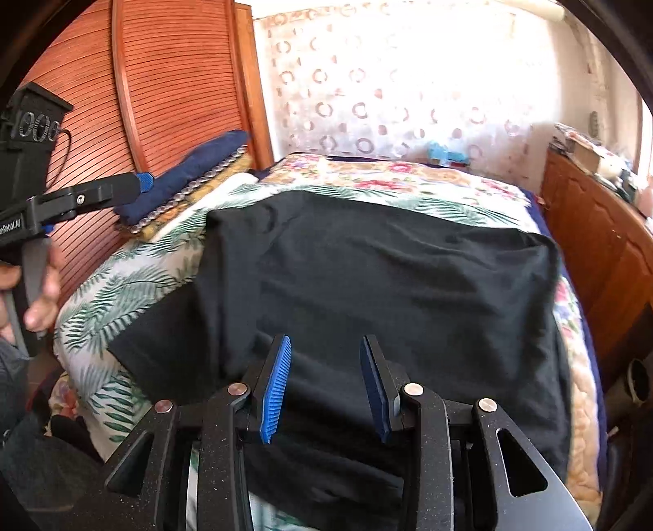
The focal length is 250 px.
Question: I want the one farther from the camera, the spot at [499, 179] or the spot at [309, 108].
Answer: the spot at [309, 108]

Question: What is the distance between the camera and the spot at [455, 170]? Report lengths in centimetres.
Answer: 121 centimeters

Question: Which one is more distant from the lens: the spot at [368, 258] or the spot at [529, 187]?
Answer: the spot at [529, 187]

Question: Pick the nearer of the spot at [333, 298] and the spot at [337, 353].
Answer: the spot at [337, 353]

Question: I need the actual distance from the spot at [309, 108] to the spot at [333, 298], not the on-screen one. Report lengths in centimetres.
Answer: 223 centimeters

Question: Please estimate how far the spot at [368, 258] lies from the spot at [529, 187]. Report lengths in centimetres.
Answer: 219 centimeters

